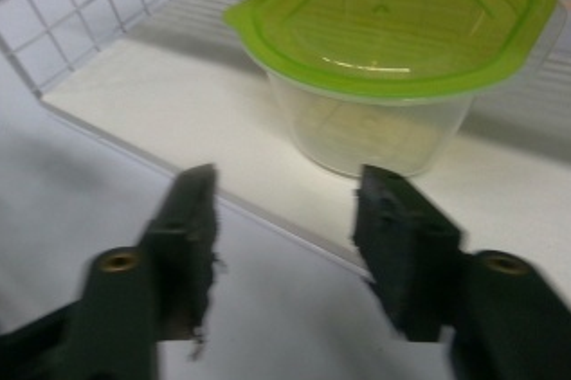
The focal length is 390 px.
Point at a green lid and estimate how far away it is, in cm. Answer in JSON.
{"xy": [314, 29], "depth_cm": 14.7}
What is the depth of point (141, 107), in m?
0.227
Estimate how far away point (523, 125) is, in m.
0.176
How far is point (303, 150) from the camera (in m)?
0.179
